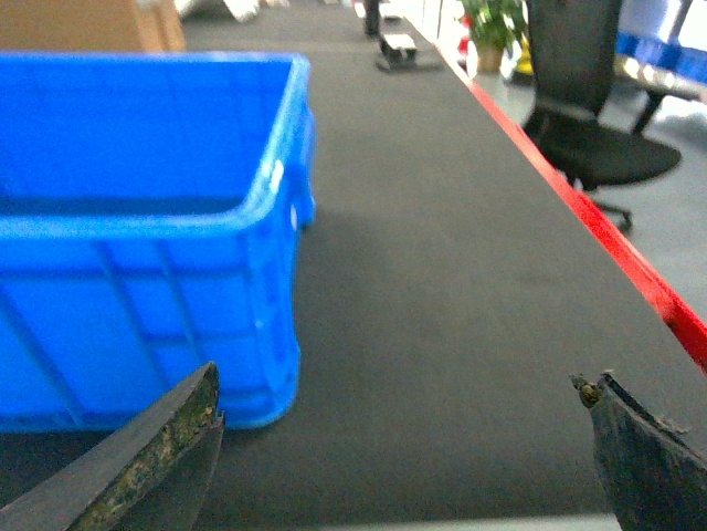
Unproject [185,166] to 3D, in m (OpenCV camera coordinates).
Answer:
(-0.200, -0.123, 0.504)

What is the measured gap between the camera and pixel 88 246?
0.669ft

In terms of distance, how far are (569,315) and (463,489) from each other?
19.9cm

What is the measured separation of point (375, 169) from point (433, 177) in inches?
3.39

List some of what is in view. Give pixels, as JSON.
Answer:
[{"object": "chair", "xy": [584, 101]}]

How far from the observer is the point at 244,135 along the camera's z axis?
48.2 cm

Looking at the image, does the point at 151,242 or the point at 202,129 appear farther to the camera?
the point at 202,129

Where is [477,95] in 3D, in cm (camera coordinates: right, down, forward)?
(24.9, -38.4, 94.8)

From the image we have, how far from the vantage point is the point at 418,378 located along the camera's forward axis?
341 mm

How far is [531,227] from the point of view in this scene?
52.9 cm

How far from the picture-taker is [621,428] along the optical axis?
0.285 feet

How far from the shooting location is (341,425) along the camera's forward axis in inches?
12.19

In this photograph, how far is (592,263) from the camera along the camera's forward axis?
0.47 meters

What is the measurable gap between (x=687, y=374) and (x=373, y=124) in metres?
0.62

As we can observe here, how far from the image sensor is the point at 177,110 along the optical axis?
1.524ft

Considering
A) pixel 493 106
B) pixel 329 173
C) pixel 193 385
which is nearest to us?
pixel 193 385

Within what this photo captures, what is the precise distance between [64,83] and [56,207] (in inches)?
5.64

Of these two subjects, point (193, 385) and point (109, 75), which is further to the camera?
point (109, 75)
